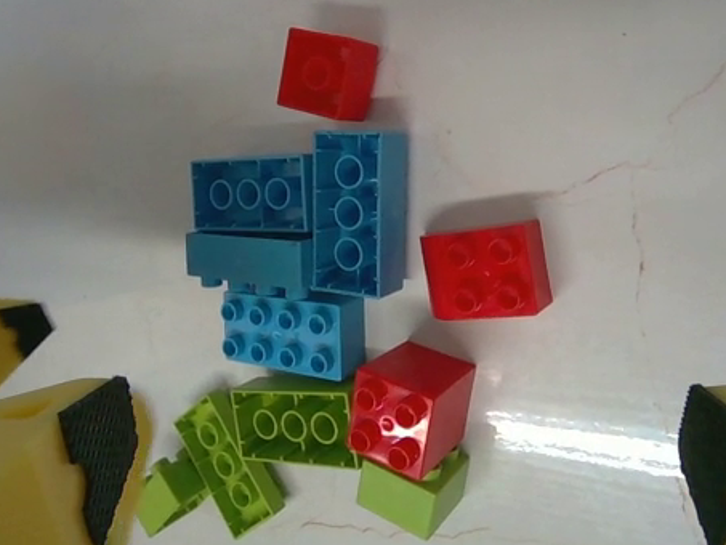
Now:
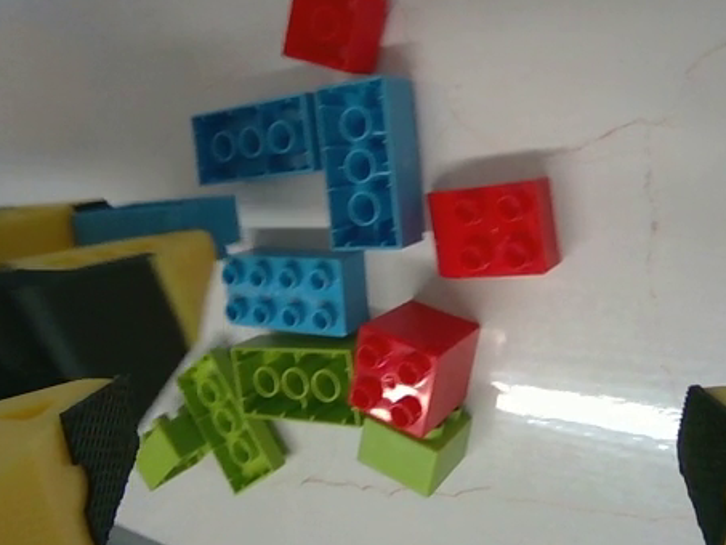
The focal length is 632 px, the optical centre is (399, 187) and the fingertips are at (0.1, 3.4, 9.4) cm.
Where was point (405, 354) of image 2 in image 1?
[402, 396]
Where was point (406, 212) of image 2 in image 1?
[389, 259]
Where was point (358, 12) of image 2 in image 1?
[350, 61]
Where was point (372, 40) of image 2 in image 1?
[364, 89]
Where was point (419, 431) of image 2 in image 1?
[417, 474]
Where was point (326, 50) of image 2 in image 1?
[319, 98]
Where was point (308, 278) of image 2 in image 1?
[307, 321]
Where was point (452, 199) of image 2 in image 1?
[445, 242]
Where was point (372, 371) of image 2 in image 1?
[370, 413]
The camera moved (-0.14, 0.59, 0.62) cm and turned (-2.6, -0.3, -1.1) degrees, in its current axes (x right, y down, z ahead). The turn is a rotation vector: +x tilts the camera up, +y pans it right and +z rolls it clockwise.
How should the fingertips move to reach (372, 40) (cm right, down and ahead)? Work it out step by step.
Match in image 1: (364, 89)
Lens distortion: small
Corrected for the turn = (364, 89) rotated by (2.6, 0.3, 1.1) degrees = (369, 59)
Parallax in y = 59 - 40 = 19 px
Pixels from centre = 59 - 187 = -128 px
Depth = (focal length · move down - pixels from centre · move ahead) / parallax = (632 · 0.59 - (-128) · 0.62) / 19 = (372.88 - (-79.36)) / 19 = 452.24 / 19 = 23.8 cm
Right of the camera = (x - centre x) · depth / focal length = (372 - 399) · 23.8 / 632 = -1.0 cm
Down from the camera = (y - centre y) · depth / focal length = (40 - 187) · 23.8 / 632 = -5.5 cm
Offset = (right, down, depth) - fingertips = (-1.0, -5.5, 23.8) - (0.1, 3.4, 9.4) = (-1.1, -8.9, 14.4) cm
Between the fingers? no
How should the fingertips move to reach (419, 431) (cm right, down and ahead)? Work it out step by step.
Match in image 1: (417, 474)
Lens distortion: small
Corrected for the turn = (417, 474) rotated by (2.6, 0.3, 1.1) degrees = (415, 440)
Parallax in y = 440 - 431 = 9 px, too small to triangulate
Depth ≈ 21.5 cm
Right of the camera = (x - centre x) · depth / focal length = (419 - 399) · 21.5 / 632 = 0.7 cm
Down from the camera = (y - centre y) · depth / focal length = (431 - 187) · 21.5 / 632 = 8.3 cm
Offset = (right, down, depth) - fingertips = (0.7, 8.3, 21.5) - (0.1, 3.4, 9.4) = (0.6, 4.9, 12.1) cm
Between the fingers? no
